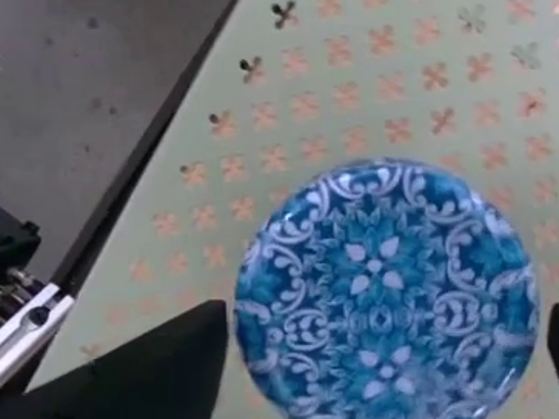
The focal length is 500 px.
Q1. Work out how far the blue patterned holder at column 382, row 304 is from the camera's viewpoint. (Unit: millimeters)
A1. Maybe 95 millimeters.

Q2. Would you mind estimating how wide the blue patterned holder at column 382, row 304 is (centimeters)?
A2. That'd be about 6 centimeters.

